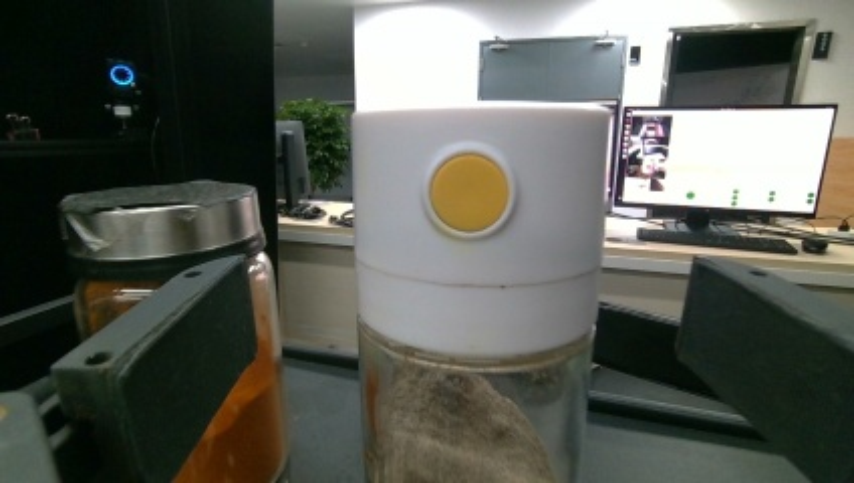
Operator: If a person looks straight into the lens, is the dark-lidded jar on their right side relative to the round yellow button at [470, 186]?
Robot: yes
Operator: With col = 1 - int(2 * x / width), which index would the dark-lidded jar get, column 1 or column 0?
Robot: column 1
Operator: If an ultrasonic sensor beside the lens pinged both, which echo would return last: the dark-lidded jar or the round yellow button at [470, 186]?
Robot: the dark-lidded jar
